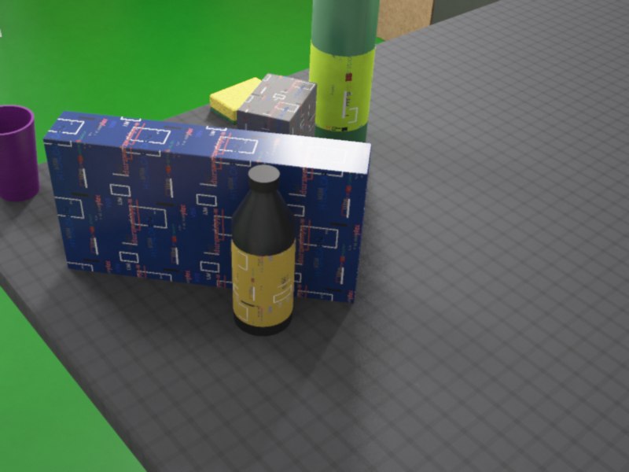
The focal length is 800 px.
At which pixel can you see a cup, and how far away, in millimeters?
(18, 154), 990 millimeters

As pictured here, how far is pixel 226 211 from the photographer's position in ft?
2.813

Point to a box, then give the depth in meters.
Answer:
(192, 195), 0.850 meters

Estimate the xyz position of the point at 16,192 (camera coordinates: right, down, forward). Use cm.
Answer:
(-38.0, -5.6, 102.6)

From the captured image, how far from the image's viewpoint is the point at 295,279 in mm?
906

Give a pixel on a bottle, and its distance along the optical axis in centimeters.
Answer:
(263, 256), 80.0 centimeters

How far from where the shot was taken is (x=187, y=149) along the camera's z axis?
32.45 inches

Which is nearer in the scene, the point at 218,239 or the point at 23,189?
the point at 218,239

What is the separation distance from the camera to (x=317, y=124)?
44.81 inches

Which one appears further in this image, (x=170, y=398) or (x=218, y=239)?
(x=218, y=239)

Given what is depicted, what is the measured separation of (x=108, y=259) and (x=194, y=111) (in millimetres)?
383

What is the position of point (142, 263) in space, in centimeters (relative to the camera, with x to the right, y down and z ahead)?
(-19.7, 3.1, 92.0)

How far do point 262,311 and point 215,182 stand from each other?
14.4 centimetres

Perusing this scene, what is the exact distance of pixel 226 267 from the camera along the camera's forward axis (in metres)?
0.908

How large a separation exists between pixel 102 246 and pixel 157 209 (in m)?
0.093

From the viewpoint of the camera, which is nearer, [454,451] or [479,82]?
[454,451]

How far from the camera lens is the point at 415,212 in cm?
105.8

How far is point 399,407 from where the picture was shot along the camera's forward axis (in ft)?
2.639

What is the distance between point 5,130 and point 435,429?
656 millimetres

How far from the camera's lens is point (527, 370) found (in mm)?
850
